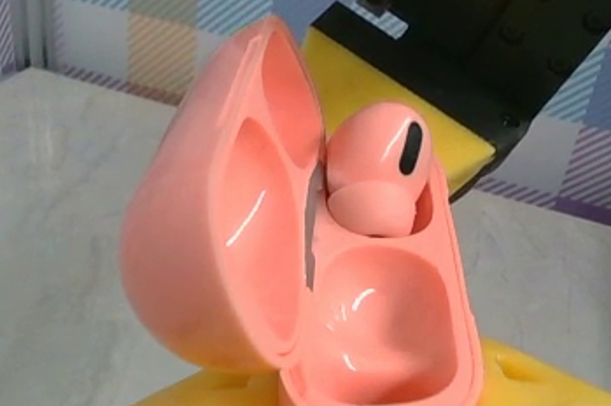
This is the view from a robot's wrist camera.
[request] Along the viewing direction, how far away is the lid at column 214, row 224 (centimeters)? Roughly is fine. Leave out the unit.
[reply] 6
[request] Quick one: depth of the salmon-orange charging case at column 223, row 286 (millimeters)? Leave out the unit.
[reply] 58
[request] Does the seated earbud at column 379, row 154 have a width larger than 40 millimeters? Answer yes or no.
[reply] No
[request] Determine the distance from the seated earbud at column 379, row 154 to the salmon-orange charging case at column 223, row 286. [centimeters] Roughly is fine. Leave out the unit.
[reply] 4
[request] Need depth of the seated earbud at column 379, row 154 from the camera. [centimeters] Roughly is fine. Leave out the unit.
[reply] 9
